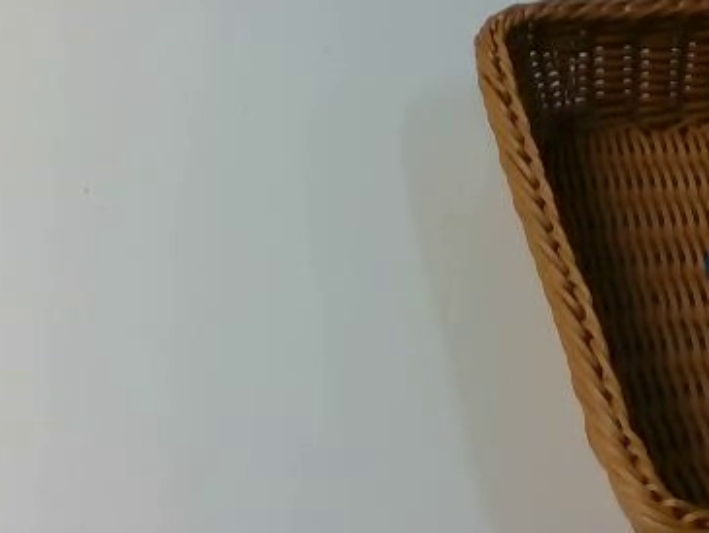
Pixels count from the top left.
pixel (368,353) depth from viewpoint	50.4 cm
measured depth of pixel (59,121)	59.9 cm
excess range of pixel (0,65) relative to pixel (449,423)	14.7 cm
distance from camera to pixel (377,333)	51.1 cm
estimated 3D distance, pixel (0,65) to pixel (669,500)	41.8 cm
